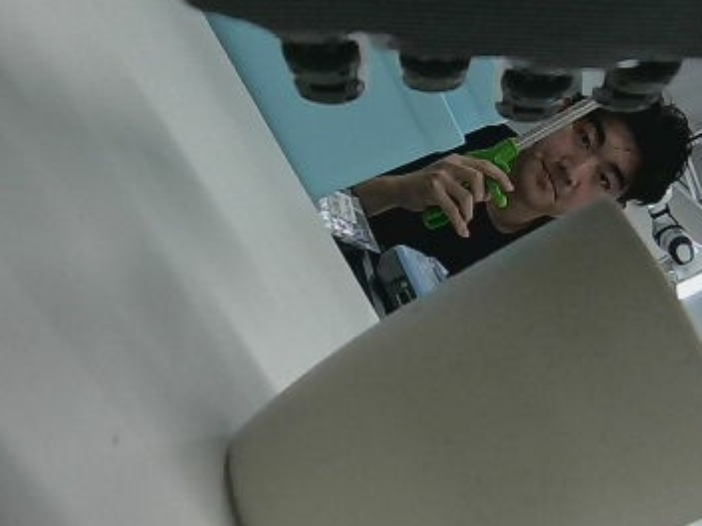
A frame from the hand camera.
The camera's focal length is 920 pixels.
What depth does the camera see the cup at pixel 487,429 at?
roughly 182 mm
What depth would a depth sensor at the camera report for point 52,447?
roughly 154 mm
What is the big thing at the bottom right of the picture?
A plain beige-grey cup
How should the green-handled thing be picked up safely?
Grip it by its green handle and keep the long end pointed away from people.
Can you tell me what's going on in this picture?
In a tilted close-up view, a large beige-grey cup-like object fills the foreground while a dark-haired person in a black top holds a green-handled tool behind it.
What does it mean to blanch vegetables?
Boil briefly, then cool in ice water
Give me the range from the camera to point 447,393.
roughly 187 mm
